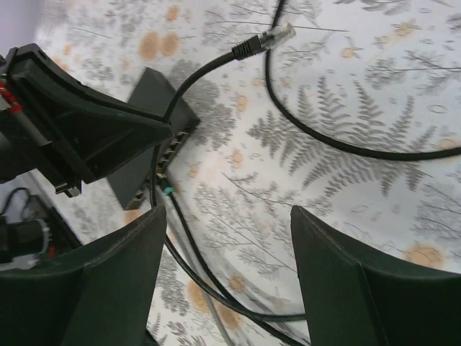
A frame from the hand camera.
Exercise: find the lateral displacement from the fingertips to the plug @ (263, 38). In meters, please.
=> 0.022 meters right
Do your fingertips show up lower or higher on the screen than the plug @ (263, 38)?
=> lower
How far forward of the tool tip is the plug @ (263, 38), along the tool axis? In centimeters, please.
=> 10.9 centimeters
